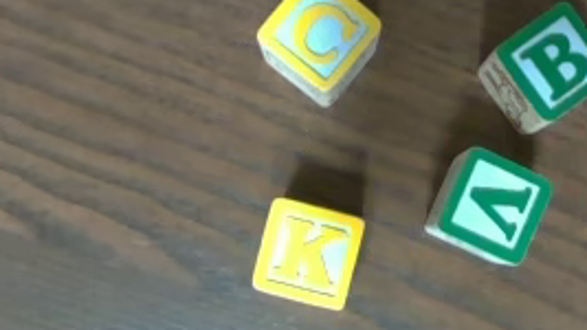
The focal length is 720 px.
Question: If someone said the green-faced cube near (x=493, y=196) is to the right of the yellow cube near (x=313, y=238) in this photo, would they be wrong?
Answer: no

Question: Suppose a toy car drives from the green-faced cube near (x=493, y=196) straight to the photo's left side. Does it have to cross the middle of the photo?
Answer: yes

